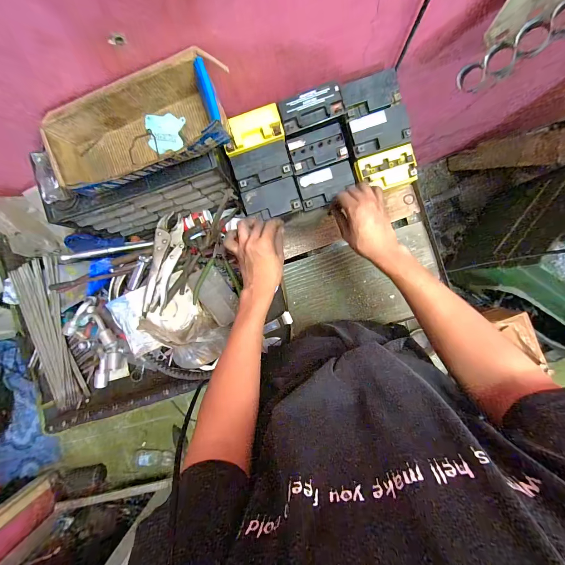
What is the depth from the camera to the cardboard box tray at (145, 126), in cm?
41.0
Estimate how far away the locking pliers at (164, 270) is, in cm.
56.4
